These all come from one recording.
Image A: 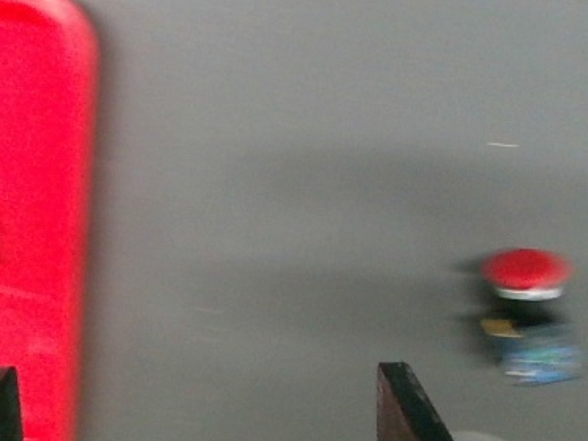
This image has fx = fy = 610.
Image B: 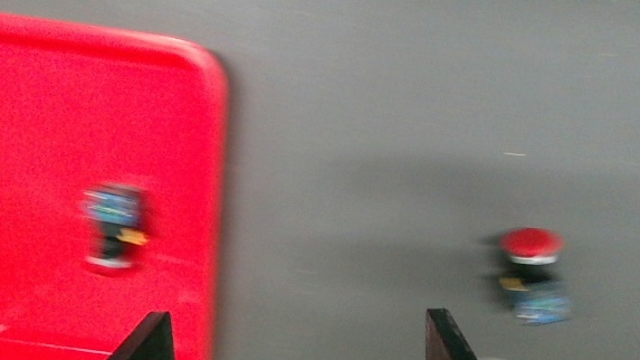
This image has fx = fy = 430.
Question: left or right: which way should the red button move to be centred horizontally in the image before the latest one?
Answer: left

